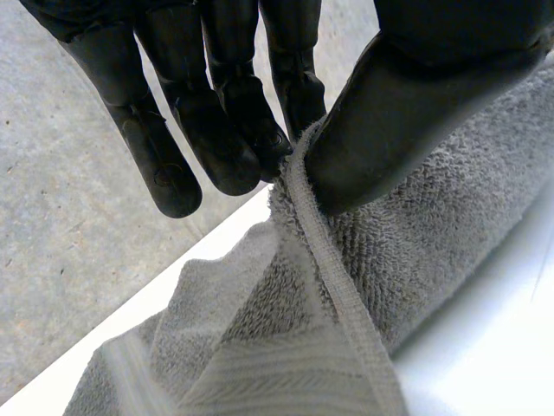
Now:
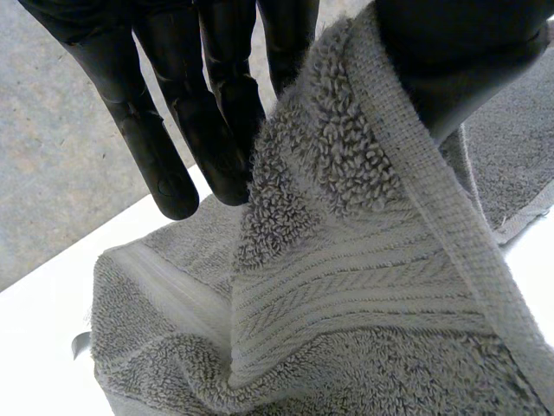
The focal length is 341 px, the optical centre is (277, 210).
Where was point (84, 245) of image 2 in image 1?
[34, 391]
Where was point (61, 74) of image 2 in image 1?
[10, 186]
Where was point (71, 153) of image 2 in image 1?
[20, 274]
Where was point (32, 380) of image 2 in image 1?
out of view
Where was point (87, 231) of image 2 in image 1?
[40, 369]
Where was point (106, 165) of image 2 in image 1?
[64, 283]
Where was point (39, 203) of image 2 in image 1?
out of view
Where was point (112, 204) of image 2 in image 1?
[73, 329]
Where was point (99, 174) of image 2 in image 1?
[55, 294]
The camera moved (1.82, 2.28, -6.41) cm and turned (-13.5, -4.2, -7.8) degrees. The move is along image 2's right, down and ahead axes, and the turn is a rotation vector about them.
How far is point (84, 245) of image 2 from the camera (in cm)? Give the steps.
In image 1: (34, 391)
Lens distortion: small
Corrected for the turn = (34, 391) rotated by (13.5, 4.2, 7.8) degrees = (72, 265)
Disparity in y = 265 - 245 = 20 px
Pixels from centre = 265 - 210 = 55 px
Depth = (focal length × move down - pixels from centre × move ahead) / disparity = (341 × 2.28 - 55 × (-6.41)) / 20 = (777.48 - (-352.55)) / 20 = 1130.03 / 20 = 56.5 cm
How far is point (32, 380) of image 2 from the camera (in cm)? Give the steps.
In image 1: out of view, so can't triangulate
Estimated depth ≈ 34.1 cm
